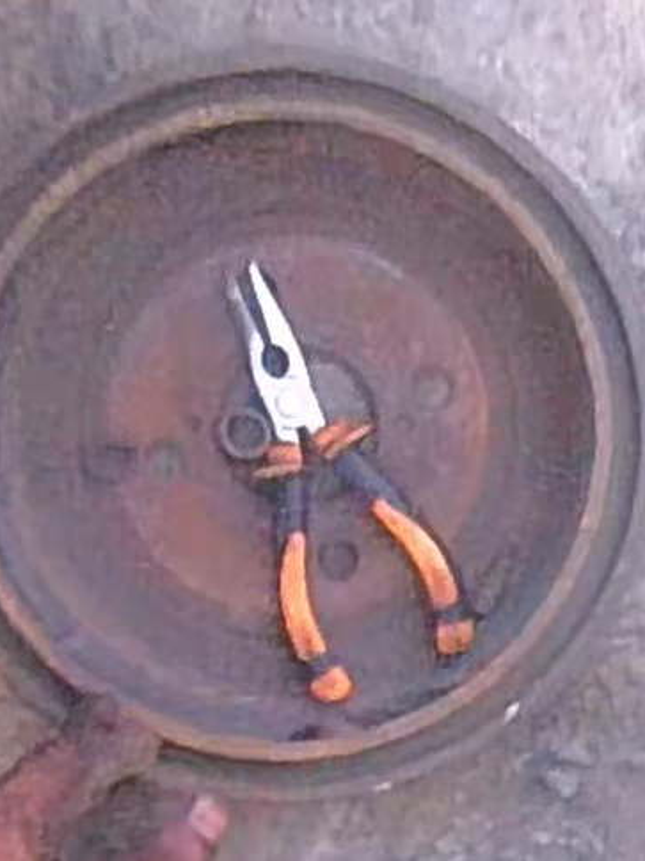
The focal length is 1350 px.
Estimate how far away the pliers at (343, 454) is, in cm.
46.4
